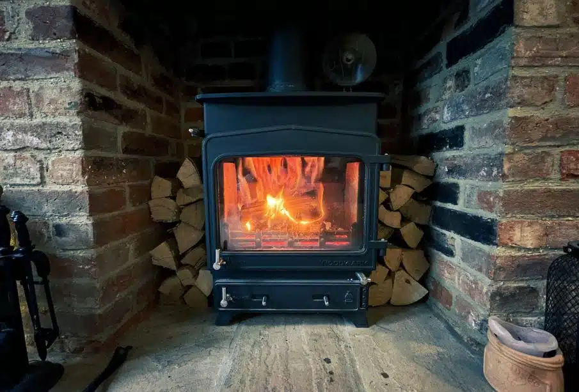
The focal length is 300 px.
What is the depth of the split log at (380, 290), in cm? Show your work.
Edge pixels: (391, 278), (369, 305)
Real size: about 14.3 cm
Apparent size = sqrt((391 - 369)^2 + (305 - 278)^2) = 35 px
Depth = focal length * real size / apparent size = 300 * 14.3 / 35 = 122.6 cm
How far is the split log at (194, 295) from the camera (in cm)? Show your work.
Edge pixels: (183, 297), (207, 297)
Real size: about 9.9 cm
Apparent size = 207 - 183 = 24 px
Depth = focal length * real size / apparent size = 300 * 9.9 / 24 = 123.8 cm
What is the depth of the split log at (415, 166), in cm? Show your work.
Edge pixels: (390, 157), (435, 168)
Real size: about 17.9 cm
Apparent size = sqrt((435 - 390)^2 + (168 - 157)^2) = 46 px
Depth = focal length * real size / apparent size = 300 * 17.9 / 46 = 116.7 cm
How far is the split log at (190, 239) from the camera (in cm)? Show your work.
Edge pixels: (182, 222), (182, 254)
Real size: about 12.8 cm
Apparent size = 254 - 222 = 32 px
Depth = focal length * real size / apparent size = 300 * 12.8 / 32 = 120.0 cm
